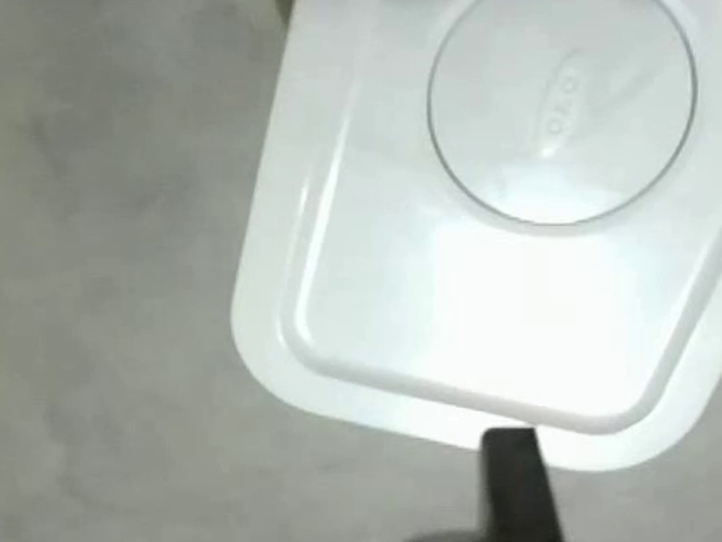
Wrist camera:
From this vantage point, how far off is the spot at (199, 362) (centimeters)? Roughly 46 centimeters.
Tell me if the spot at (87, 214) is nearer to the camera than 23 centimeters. No.
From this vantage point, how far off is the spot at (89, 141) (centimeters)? Roughly 42 centimeters.
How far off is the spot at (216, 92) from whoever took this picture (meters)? Roughly 0.41 meters.
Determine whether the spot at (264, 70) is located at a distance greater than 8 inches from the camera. Yes.
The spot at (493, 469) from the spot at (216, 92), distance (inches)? Roughly 11 inches.
